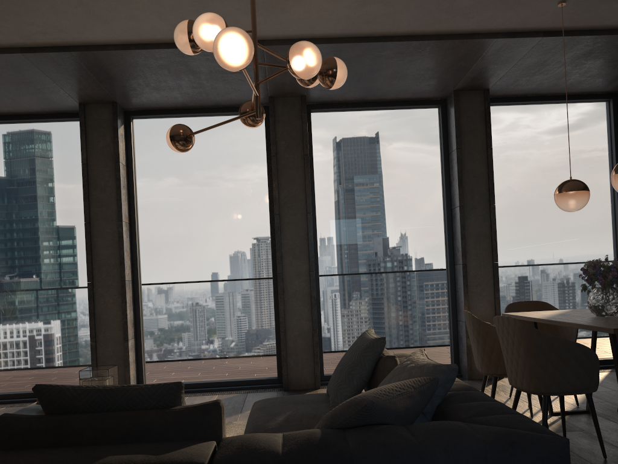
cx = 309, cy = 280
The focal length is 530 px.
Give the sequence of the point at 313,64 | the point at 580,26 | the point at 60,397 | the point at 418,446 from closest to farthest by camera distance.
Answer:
1. the point at 418,446
2. the point at 60,397
3. the point at 313,64
4. the point at 580,26

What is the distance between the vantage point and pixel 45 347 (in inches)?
222

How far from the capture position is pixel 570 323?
128 inches

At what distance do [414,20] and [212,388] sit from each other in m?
3.93

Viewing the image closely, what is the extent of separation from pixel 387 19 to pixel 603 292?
98.9 inches

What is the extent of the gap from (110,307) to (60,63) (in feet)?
7.50

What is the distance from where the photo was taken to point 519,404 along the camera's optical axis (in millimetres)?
4405

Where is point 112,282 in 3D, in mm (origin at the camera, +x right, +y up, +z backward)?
(-1989, -16, -5395)

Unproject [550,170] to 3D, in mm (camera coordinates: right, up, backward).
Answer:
(2661, 1212, -5867)

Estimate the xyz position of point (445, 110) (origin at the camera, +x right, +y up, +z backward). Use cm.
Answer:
(148, 184, -578)

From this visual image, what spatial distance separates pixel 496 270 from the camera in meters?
5.53

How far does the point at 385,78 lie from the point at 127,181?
2.84 m

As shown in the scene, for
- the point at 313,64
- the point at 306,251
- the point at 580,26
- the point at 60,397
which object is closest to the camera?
the point at 60,397

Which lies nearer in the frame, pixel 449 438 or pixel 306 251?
pixel 449 438

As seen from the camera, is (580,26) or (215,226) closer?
(580,26)

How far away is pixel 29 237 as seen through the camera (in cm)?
563

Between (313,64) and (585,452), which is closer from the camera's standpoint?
(313,64)

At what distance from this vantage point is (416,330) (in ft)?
19.0

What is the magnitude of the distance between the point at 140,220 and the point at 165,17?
2.34m

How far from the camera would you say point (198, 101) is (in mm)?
5474

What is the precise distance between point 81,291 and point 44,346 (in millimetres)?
690

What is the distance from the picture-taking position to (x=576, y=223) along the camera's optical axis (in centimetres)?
588

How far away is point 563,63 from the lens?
4963 mm
